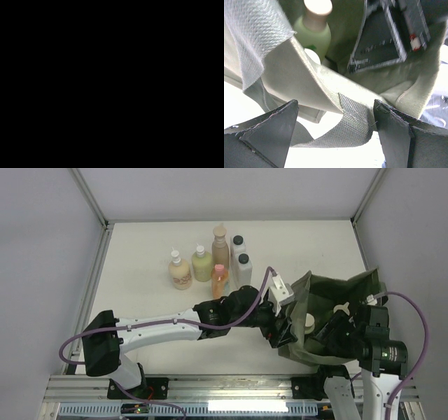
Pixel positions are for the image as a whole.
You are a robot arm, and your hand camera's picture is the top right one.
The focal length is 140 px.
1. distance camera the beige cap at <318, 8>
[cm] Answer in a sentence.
Measured from the camera, the beige cap at <318, 8> is 21.8cm away.
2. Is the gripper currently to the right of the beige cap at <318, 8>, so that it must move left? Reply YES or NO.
YES
